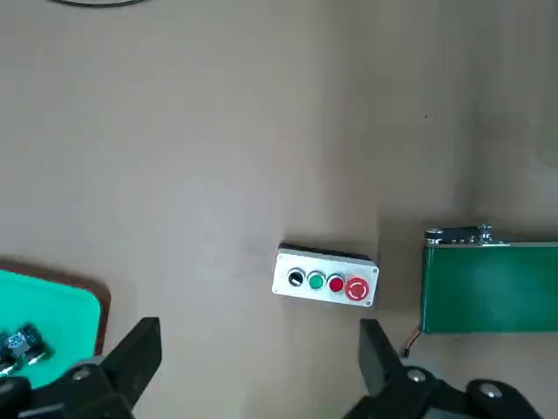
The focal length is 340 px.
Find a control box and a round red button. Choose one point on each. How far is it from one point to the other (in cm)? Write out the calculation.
Control box: at (315, 274), depth ≈ 55.1 cm
Round red button: at (357, 288), depth ≈ 54.0 cm
Difference across the image ≈ 7.0 cm
Depth difference = 55.1 − 54.0 = 1.1 cm
Straight-line distance = √(difference across the image² + depth difference²) = √(7.0² + 1.1²) = 7.1 cm
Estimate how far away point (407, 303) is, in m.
0.636
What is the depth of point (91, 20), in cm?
56.1
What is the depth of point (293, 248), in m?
0.602
